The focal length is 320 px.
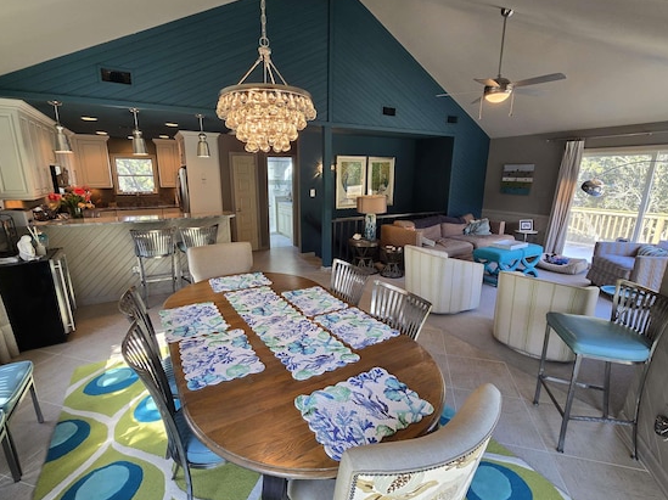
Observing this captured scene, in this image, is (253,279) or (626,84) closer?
(253,279)

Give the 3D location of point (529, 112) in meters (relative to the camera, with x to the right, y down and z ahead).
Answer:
(3.67, -2.58, 6.29)

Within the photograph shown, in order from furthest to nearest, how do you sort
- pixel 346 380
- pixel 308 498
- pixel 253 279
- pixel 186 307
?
1. pixel 253 279
2. pixel 186 307
3. pixel 346 380
4. pixel 308 498

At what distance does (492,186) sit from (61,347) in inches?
329

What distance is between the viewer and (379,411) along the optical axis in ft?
3.99

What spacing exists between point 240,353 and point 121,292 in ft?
11.9

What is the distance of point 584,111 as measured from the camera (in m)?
5.66

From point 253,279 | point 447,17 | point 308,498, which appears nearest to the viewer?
point 308,498

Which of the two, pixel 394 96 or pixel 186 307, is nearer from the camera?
pixel 186 307

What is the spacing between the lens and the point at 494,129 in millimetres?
7340

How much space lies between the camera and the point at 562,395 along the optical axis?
255 centimetres

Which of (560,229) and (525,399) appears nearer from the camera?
(525,399)

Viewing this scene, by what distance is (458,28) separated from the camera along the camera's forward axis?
4878 millimetres

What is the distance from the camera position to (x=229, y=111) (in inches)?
84.6

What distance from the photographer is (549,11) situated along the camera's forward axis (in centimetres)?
291

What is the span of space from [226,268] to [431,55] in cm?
517

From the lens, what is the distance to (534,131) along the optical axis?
272 inches

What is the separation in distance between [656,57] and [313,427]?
17.5 ft

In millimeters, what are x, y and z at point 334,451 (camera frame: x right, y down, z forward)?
(-2, 658, 1041)

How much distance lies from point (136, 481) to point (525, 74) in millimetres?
6659

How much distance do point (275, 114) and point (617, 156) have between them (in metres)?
6.67

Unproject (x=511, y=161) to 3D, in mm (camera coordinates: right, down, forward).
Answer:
(3940, -1971, 7410)

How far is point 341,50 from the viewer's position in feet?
16.5
